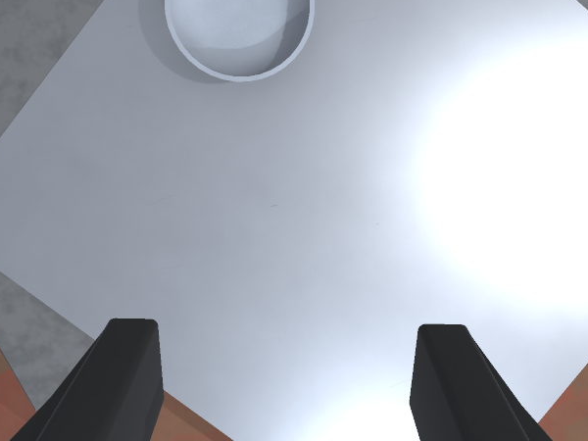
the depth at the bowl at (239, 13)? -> 33 centimeters.
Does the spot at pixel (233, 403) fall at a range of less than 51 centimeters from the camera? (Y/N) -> Y.
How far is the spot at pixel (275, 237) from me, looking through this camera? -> 35 centimeters.
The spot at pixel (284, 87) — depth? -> 34 centimeters.
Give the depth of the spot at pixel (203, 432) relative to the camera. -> 98 centimeters.
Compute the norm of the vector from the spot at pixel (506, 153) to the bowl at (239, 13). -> 20 centimeters.
